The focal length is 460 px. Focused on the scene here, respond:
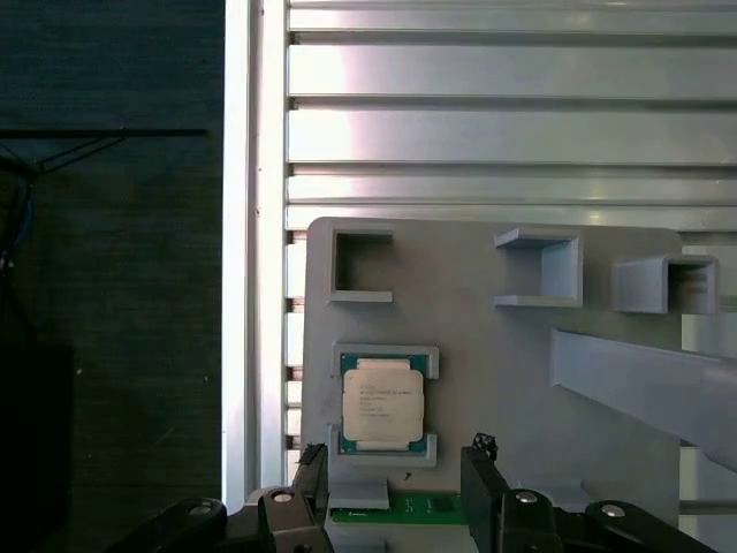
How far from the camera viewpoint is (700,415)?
0.451ft

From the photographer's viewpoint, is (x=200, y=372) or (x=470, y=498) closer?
(x=470, y=498)

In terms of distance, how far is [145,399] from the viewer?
1.095 metres

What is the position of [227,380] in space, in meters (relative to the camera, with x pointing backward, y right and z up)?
(-0.265, -0.081, -0.057)

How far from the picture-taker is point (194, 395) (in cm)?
109.8

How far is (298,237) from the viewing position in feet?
0.894

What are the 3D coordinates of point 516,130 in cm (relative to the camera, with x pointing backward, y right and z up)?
(-26.9, 8.9, 9.0)

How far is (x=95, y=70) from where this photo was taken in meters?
1.131

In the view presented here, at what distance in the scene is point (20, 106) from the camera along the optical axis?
1.128m

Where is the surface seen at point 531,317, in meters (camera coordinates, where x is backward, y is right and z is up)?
(-0.261, 0.094, -0.020)

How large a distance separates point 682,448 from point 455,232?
0.608 ft

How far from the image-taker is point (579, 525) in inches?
4.25

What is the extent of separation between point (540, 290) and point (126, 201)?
1118 millimetres

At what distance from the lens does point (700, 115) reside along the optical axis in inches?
10.62

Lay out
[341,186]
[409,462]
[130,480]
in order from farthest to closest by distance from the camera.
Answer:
[130,480] → [341,186] → [409,462]

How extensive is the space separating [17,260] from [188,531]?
130.6 cm

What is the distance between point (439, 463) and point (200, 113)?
43.44 inches

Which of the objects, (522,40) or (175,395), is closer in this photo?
(522,40)

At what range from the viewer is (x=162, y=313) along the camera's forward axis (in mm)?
1104

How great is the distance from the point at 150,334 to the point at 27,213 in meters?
0.386

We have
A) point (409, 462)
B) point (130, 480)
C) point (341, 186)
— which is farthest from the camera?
point (130, 480)

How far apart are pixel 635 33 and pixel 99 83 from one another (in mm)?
1245

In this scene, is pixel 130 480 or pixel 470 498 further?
pixel 130 480
